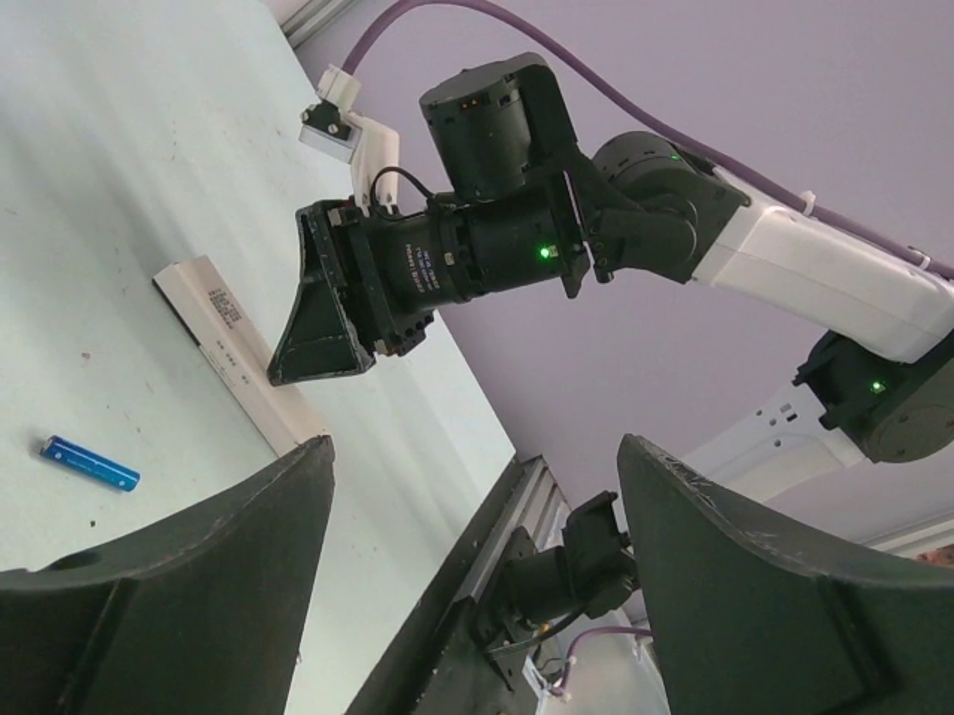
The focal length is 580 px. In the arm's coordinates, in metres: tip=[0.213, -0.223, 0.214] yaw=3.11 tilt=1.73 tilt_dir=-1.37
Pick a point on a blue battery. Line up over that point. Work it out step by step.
Blue battery: pixel (70, 455)
Going straight down, the gripper lands at: (10, 676)
Gap right in the image ≈ -0.035 m (measured in the arm's xy plane; from this camera angle, the point appears right of the landing spot)
Gap up in the image ≈ 0.084 m
Image right, in the arm's axes = (cos(yaw), sin(yaw)) = (cos(3.11), sin(3.11)) = (-1.000, 0.032)
Image up, in the arm's axes = (-sin(yaw), cos(yaw)) = (-0.032, -1.000)
Move = gap right * image right + gap up * image up = -0.035 * (-1.000, 0.032) + 0.084 * (-0.032, -1.000) = (0.032, -0.085) m
Goal = tip + move = (0.213, -0.223) + (0.032, -0.085) = (0.245, -0.308) m
Distance to move = sqrt(0.032^2 + (-0.085)^2) = 0.091 m
Lined up to begin with (within 0.02 m)? 0.091 >= 0.02, so no
